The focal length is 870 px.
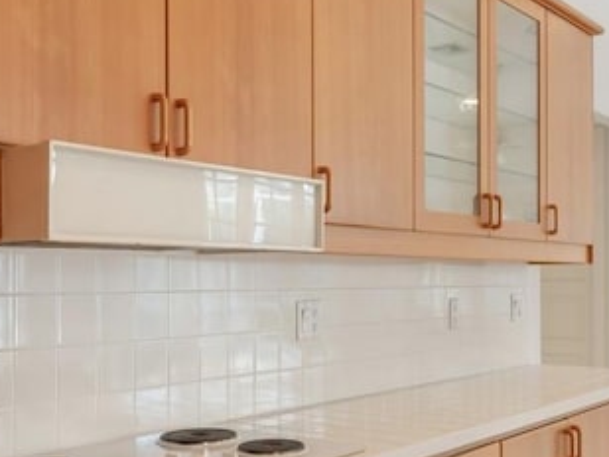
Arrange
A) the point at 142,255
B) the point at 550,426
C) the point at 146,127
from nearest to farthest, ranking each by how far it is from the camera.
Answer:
the point at 146,127 → the point at 142,255 → the point at 550,426

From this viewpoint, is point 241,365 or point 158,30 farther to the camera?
point 241,365

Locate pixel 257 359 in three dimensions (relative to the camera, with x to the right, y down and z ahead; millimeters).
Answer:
(-126, 353, 2337)

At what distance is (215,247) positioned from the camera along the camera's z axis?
5.55 feet

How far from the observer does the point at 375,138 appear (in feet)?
7.44

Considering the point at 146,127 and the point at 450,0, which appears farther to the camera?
the point at 450,0

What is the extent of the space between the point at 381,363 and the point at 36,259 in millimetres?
1258

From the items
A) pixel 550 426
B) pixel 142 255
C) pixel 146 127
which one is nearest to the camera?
pixel 146 127

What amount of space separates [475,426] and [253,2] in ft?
3.73

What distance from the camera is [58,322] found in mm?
1897

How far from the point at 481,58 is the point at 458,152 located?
13.0 inches

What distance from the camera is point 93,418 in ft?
6.39

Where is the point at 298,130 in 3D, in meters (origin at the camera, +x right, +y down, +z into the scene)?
(-0.01, -0.22, 2.03)

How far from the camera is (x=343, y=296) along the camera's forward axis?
264 cm

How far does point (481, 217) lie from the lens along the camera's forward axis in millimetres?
2666

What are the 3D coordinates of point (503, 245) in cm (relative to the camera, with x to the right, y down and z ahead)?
(65, 5, 280)

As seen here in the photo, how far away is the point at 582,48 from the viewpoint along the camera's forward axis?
3.28 m

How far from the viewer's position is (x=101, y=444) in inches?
76.5

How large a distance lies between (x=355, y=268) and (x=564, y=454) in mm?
844

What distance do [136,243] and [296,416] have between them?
3.10ft

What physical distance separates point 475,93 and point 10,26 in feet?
5.17

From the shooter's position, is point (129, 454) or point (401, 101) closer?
point (129, 454)

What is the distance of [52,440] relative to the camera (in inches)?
73.6
